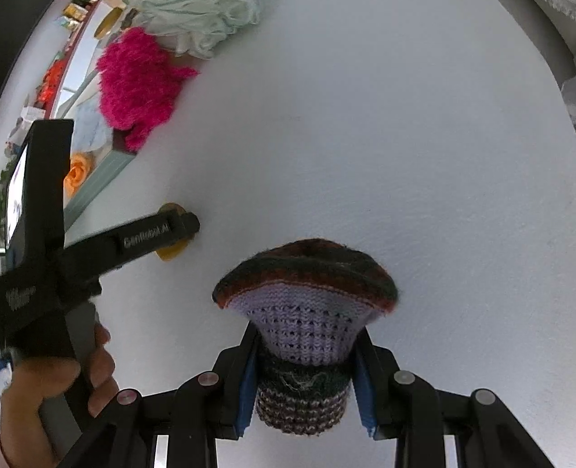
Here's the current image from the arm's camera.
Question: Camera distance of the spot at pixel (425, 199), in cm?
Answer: 16.8

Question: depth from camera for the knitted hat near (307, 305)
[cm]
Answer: 8.5

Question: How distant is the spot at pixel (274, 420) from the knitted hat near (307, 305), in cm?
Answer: 4.9

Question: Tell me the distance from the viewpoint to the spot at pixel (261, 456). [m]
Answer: 0.195

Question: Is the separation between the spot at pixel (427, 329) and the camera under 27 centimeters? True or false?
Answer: True

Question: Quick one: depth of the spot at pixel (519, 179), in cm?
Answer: 14.2

